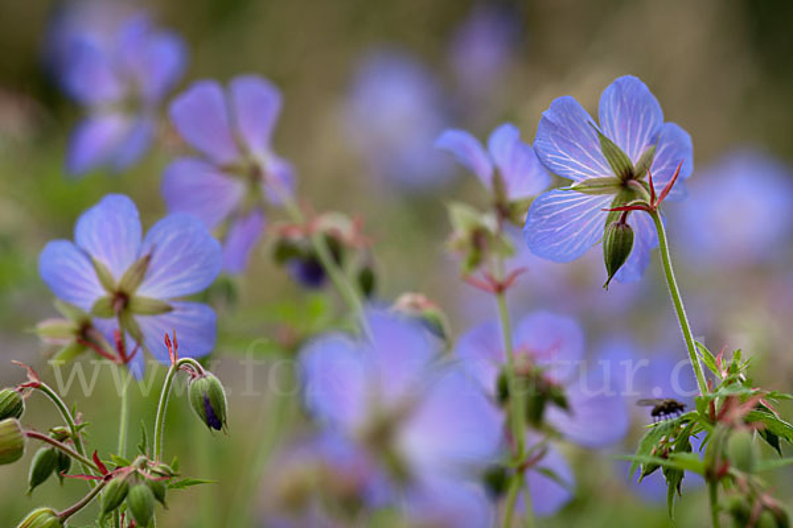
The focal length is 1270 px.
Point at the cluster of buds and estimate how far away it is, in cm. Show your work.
Location: (336, 244)
Edge pixels: (275, 243), (370, 256)
Span in the image = √((370 - 275)² + (256 - 243)²) = 96 px
Real span ≈ 2.0 cm
Depth = focal length × real span / span in the image = 1270 × 2.0 / 96 = 26.5 cm
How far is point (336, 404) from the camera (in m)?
0.240
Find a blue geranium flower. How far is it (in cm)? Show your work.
Location: (608, 169)
Edge pixels: (558, 262), (648, 90)
Span in the image = √((648 - 558)² + (262 - 90)²) = 194 px
Real span ≈ 3.0 cm
Depth = focal length × real span / span in the image = 1270 × 3.0 / 194 = 19.6 cm
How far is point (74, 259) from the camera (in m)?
0.209
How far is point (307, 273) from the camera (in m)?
0.267
